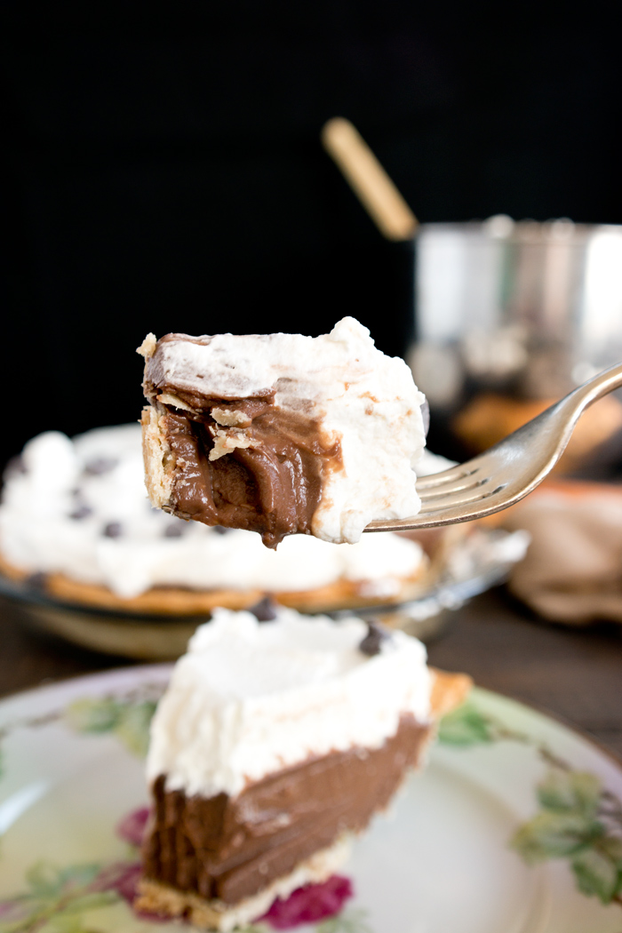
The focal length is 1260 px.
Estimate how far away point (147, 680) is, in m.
0.35
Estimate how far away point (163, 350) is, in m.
0.24
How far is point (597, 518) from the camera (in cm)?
43.0
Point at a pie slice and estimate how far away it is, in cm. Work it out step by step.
Position in the image: (278, 757)
Opposite edges: (149, 908), (387, 631)
Size in pixels = sqrt((387 - 149)**2 + (908 - 631)**2) = 365 px
Real size ~ 8.5 cm
Distance = focal length * real size / size in pixels = 1260 * 8.5 / 365 = 29.3 cm
